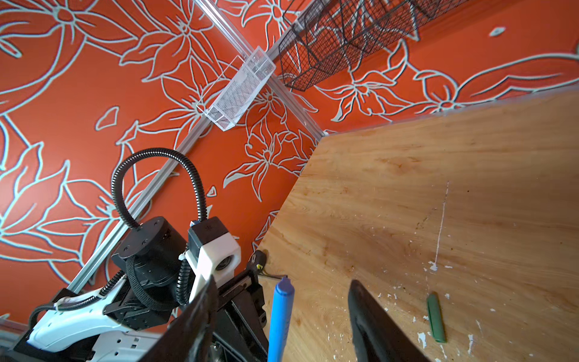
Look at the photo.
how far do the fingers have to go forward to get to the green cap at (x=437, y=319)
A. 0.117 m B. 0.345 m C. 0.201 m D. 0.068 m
A. 0.117 m
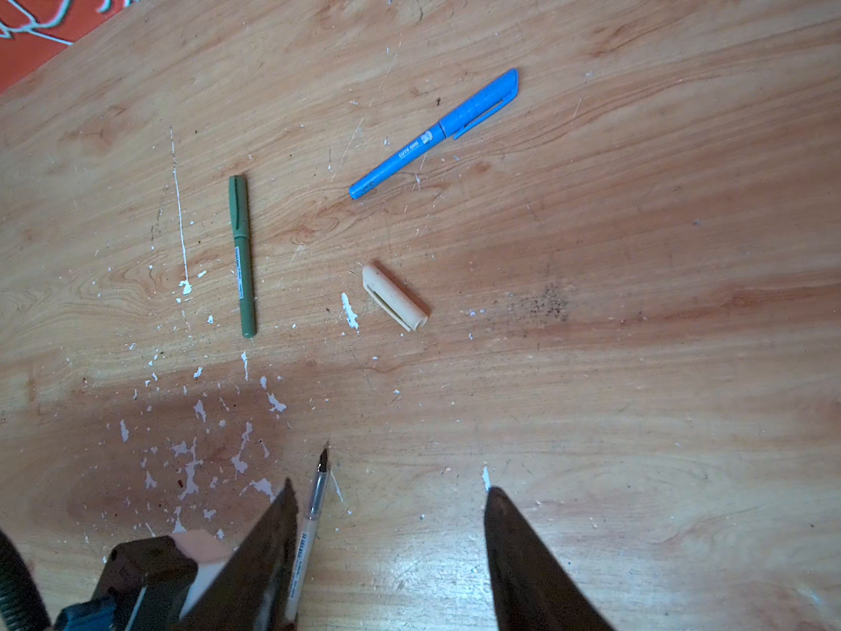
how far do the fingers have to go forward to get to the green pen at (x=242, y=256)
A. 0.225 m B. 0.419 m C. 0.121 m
A. 0.225 m
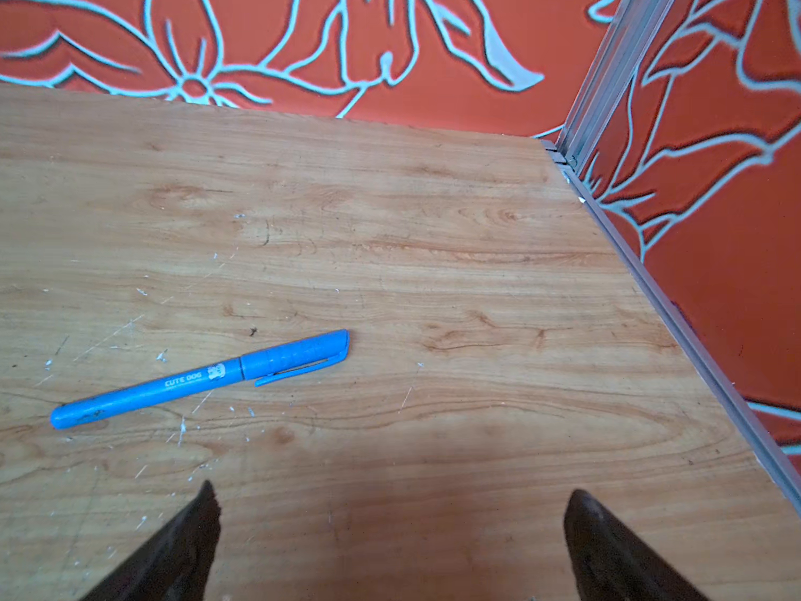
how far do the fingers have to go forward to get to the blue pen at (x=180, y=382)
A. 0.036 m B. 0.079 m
B. 0.079 m
